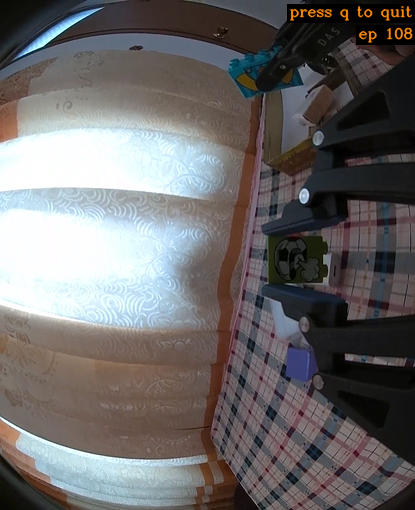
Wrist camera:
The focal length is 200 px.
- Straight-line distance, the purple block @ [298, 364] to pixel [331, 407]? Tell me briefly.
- Around 7.5 cm, point to point.
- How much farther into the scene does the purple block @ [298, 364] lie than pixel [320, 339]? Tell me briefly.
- Approximately 13.0 cm.
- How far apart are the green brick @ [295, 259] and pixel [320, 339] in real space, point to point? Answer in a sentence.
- That's roughly 5.5 cm.
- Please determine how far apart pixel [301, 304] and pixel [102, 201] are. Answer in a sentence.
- I get 34.4 cm.
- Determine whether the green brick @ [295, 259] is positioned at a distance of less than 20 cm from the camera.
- yes
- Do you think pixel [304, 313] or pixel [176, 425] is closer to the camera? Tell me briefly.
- Closer: pixel [304, 313]
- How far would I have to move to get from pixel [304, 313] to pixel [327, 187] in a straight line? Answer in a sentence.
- It's about 5.3 cm.
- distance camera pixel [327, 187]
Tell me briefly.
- Roughly 6.1 cm from the viewpoint.
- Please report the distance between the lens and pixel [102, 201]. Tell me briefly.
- 29.0 cm from the camera.
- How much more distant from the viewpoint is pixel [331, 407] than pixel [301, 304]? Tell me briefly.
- Around 6.6 cm deeper.
